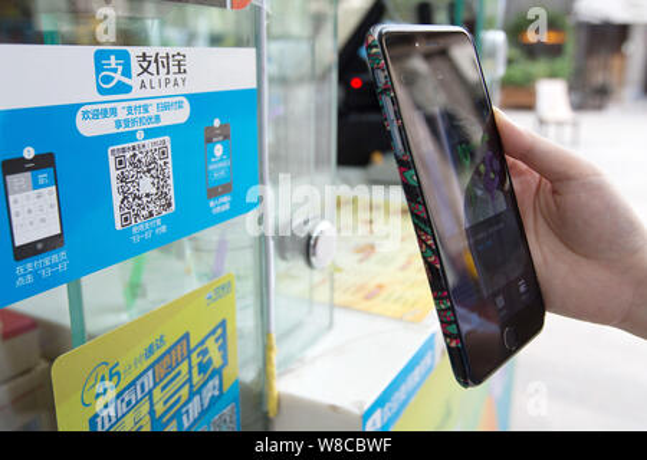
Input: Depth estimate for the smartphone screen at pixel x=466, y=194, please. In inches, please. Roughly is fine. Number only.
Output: 14
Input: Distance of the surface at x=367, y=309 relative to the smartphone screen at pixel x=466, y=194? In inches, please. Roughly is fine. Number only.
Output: 7
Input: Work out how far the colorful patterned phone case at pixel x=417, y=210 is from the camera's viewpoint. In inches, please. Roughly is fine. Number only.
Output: 13
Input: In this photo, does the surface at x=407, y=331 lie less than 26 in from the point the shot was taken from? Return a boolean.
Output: True
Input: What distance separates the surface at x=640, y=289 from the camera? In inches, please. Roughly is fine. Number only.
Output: 16
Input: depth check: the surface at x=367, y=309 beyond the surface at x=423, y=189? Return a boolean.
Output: True
